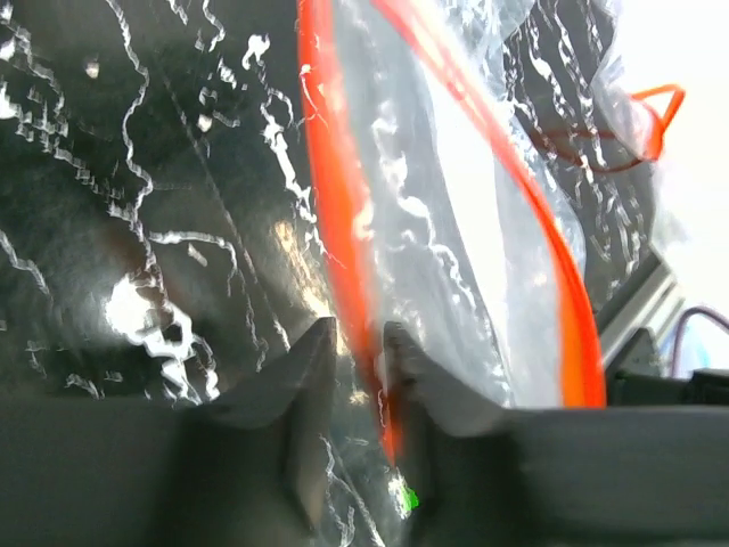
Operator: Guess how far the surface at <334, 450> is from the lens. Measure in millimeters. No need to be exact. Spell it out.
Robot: Two hundred forty-five millimetres
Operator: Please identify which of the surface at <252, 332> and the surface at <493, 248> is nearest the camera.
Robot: The surface at <252, 332>
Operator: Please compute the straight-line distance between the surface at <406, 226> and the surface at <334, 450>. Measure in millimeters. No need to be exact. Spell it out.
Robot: One hundred forty-three millimetres
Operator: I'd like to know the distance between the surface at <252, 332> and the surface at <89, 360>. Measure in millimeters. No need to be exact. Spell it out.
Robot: Seventy-one millimetres
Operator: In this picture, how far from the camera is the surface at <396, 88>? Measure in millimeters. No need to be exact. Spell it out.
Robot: Two hundred ninety-three millimetres
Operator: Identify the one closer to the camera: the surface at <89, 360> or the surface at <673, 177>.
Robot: The surface at <89, 360>
